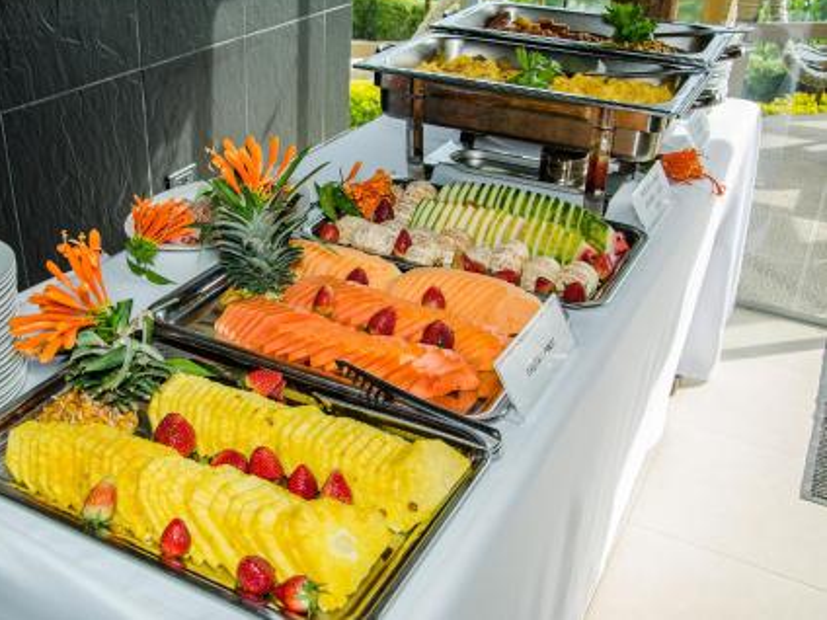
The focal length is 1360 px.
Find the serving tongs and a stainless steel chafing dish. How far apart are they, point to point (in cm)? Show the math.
Serving tongs: at (414, 404), depth ~ 157.4 cm
Stainless steel chafing dish: at (531, 104), depth ~ 211.0 cm
Difference in the image plane ~ 47.5 cm
Depth difference = 211.0 - 157.4 = 53.6 cm
Distance = sqrt(difference in the image plane**2 + depth difference**2) = sqrt(47.5**2 + 53.6**2) = 71.6 cm
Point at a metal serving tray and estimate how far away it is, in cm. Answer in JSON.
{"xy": [201, 338], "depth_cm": 168.9}
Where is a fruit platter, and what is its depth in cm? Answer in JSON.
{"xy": [484, 236], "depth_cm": 198.4}
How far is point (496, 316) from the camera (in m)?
1.749
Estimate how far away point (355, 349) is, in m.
1.664
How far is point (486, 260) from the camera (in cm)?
190.6
